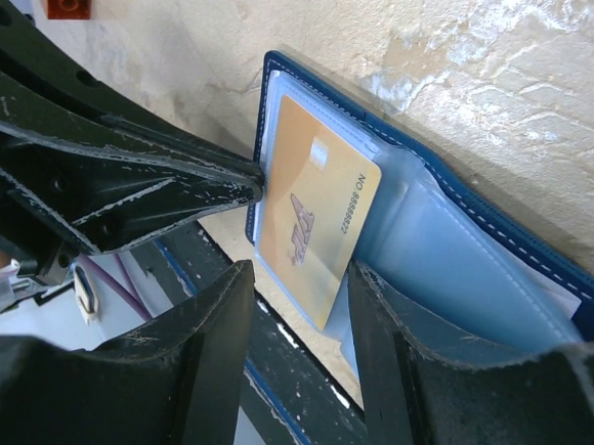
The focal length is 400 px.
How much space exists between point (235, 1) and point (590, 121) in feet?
0.48

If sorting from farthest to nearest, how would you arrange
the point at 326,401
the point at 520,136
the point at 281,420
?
the point at 281,420
the point at 326,401
the point at 520,136

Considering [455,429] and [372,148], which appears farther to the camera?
[372,148]

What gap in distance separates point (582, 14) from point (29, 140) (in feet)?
0.53

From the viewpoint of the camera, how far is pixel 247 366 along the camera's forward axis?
0.27m

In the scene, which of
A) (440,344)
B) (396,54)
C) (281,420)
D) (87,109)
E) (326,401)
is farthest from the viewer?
(281,420)

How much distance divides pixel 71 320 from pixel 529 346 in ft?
9.95

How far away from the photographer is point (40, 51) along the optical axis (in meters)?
0.15

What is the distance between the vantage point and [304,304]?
0.592ft

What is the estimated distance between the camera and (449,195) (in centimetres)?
11.2

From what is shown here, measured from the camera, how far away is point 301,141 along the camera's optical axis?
0.485 feet

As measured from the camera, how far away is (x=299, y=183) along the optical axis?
0.16 metres

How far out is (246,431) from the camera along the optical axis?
11.96 inches

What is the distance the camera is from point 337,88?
0.473ft

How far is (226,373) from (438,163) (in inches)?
3.24

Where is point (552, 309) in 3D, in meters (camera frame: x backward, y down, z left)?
(-0.094, 0.021, -0.061)

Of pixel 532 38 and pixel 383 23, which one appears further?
pixel 383 23

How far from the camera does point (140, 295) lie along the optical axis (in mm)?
442

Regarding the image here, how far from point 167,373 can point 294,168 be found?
0.11 m

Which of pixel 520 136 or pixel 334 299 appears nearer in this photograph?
pixel 520 136

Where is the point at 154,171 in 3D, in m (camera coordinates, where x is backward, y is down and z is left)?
(-0.162, -0.021, 0.057)

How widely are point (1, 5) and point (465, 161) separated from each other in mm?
165

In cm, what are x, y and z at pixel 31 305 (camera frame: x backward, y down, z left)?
(-264.0, 54.4, 174.4)
